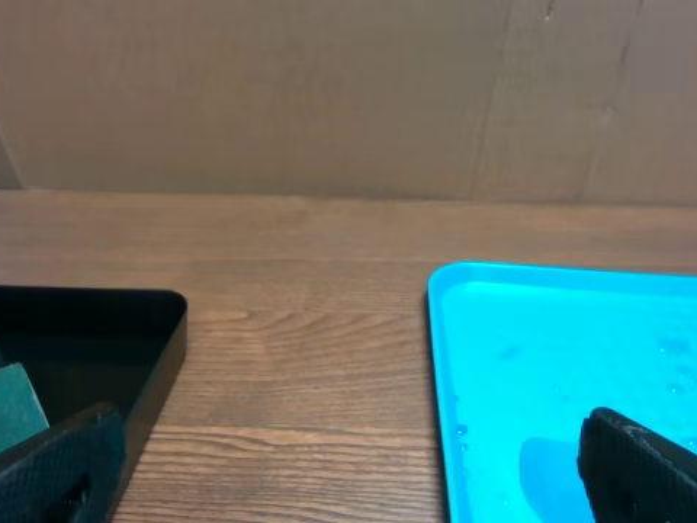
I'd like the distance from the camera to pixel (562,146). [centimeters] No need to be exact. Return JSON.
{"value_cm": 58}

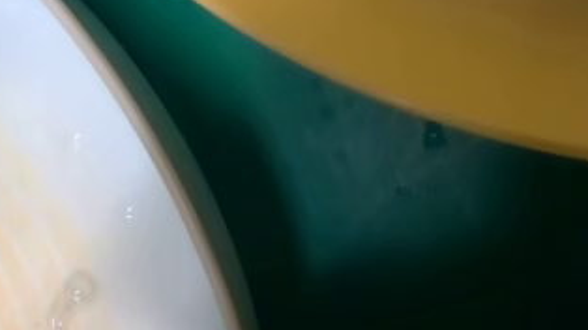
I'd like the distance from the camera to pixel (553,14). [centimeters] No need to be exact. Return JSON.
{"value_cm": 7}

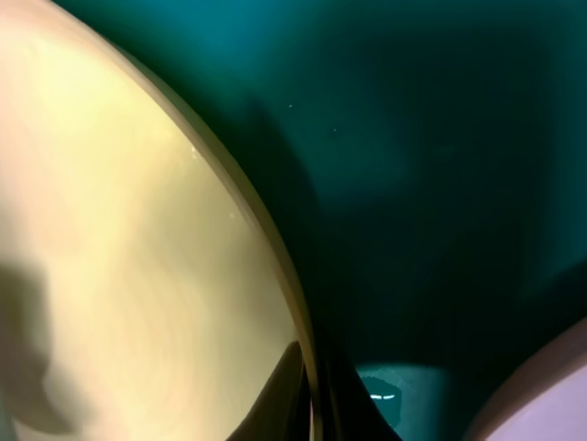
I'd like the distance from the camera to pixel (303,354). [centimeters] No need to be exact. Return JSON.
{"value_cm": 9}

